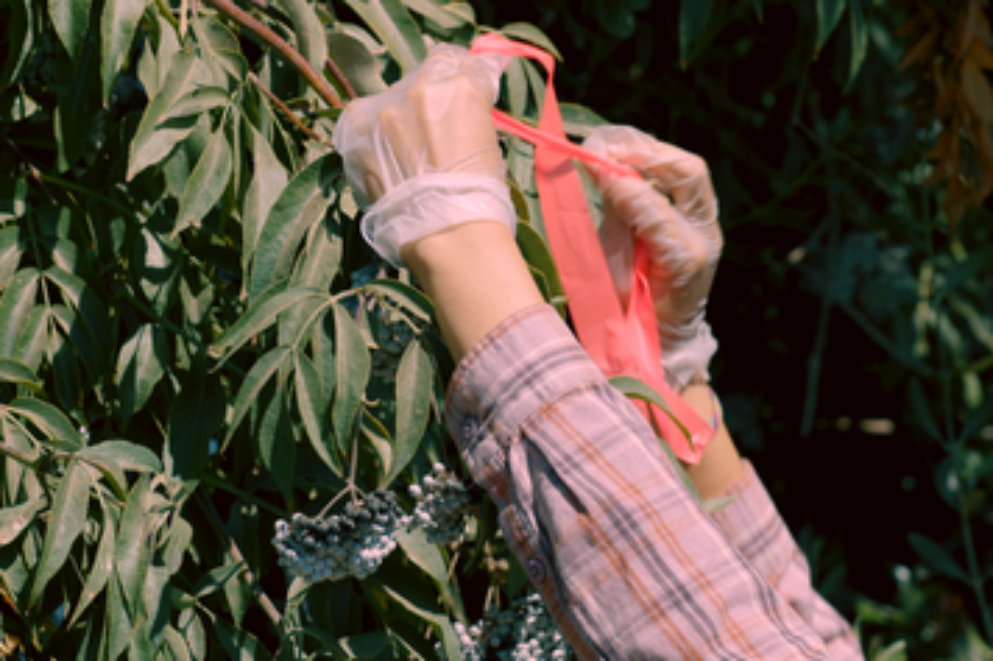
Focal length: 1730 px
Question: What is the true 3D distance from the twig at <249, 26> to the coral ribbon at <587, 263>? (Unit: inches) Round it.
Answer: Somewhere around 10 inches.

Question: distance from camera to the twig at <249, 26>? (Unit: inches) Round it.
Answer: It's roughly 38 inches from the lens.

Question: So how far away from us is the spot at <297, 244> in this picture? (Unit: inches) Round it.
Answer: 36 inches from the camera.

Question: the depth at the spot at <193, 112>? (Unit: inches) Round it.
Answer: Close to 36 inches.

